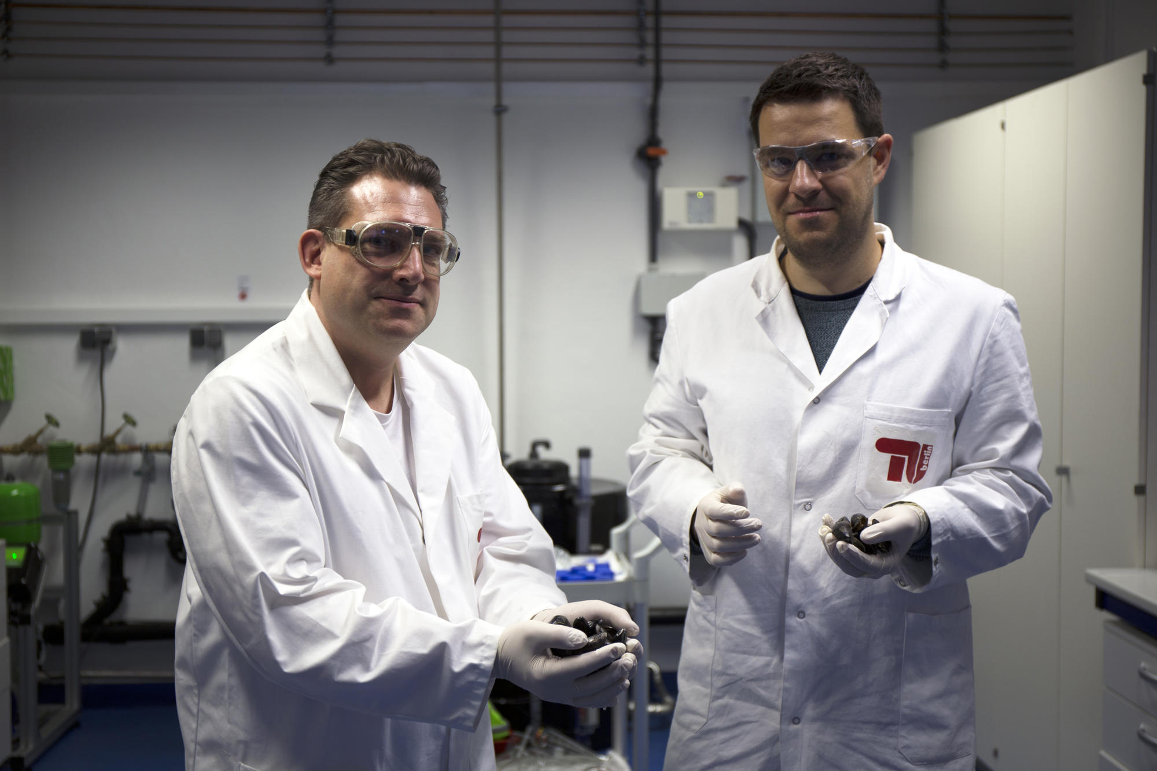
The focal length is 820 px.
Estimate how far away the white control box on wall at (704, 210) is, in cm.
321.5
